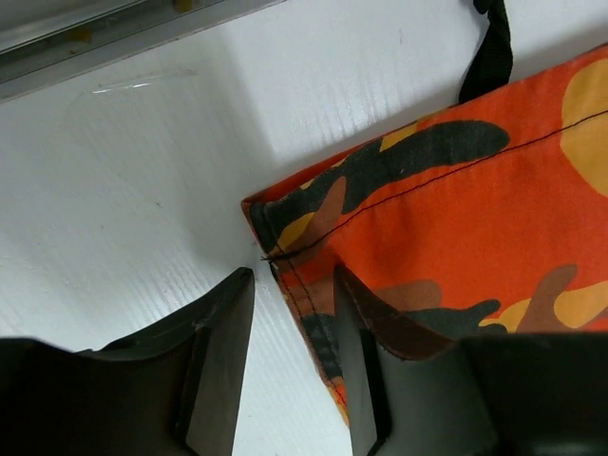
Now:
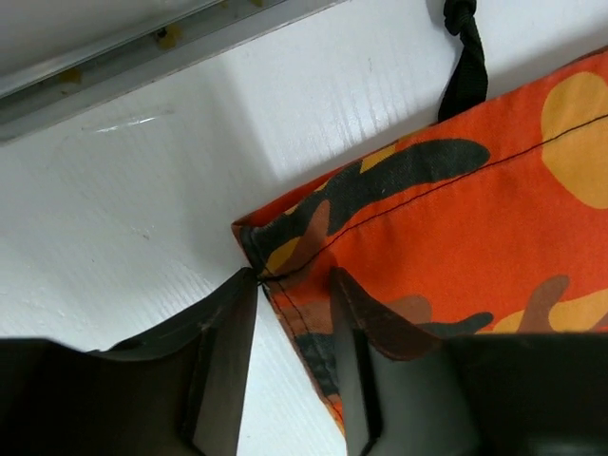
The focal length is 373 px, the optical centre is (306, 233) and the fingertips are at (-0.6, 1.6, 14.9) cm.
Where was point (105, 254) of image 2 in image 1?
[116, 220]
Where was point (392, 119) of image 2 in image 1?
[418, 96]
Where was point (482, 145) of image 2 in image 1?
[502, 129]
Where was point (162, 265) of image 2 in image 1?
[174, 234]
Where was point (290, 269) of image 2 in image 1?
[301, 245]
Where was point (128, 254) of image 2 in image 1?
[139, 221]
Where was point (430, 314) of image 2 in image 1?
[440, 300]
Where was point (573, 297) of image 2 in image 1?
[579, 287]
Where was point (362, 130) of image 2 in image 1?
[387, 105]
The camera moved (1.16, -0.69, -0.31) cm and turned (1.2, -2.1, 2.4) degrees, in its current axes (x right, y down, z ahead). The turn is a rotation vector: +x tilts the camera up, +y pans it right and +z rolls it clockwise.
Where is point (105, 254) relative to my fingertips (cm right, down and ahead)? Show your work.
Match in image 1: (116, 220)
Lens distortion: small
With the camera's turn undone = (116, 220) rotated by (-1.2, 2.1, -2.4) degrees = (133, 236)
Shift in x = 133 − 105 = 28 px
Pixels from centre = 133 − 306 = -173 px
Depth = (focal length × move right − pixels from centre × move ahead) / shift = (373 × 1.16 − (-173) × (-0.31)) / 28 = (432.68 − 53.63) / 28 = 379.05 / 28 = 13.5 cm
Right of the camera = (x − centre x) × depth / focal length = (105 − 306) × 13.5 / 373 = -7.3 cm
Down from the camera = (y − centre y) × depth / focal length = (254 − 233) × 13.5 / 373 = 0.8 cm
From the fingertips = (right, down, depth) − fingertips = (-7.3, 0.8, 13.5) − (-0.6, 1.6, 14.9) = (-6.7, -0.8, -1.4) cm
Would the fingertips close on that exact spot? no
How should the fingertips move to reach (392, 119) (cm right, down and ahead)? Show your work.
Match in image 1: (418, 96)
Lens distortion: small
With the camera's turn undone = (418, 96) rotated by (-1.2, 2.1, -2.4) degrees = (426, 98)
Shift in x = 426 − 392 = 34 px
Pixels from centre = 426 − 306 = 120 px
Depth = (focal length × move right − pixels from centre × move ahead) / shift = (373 × 1.16 − 120 × (-0.31)) / 34 = (432.68 − (-37.2)) / 34 = 469.88 / 34 = 13.8 cm
Right of the camera = (x − centre x) × depth / focal length = (392 − 306) × 13.8 / 373 = 3.2 cm
Down from the camera = (y − centre y) × depth / focal length = (119 − 233) × 13.8 / 373 = -4.2 cm
From the fingertips = (right, down, depth) − fingertips = (3.2, -4.2, 13.8) − (-0.6, 1.6, 14.9) = (3.8, -5.8, -1.1) cm
Would the fingertips close on that exact spot? no
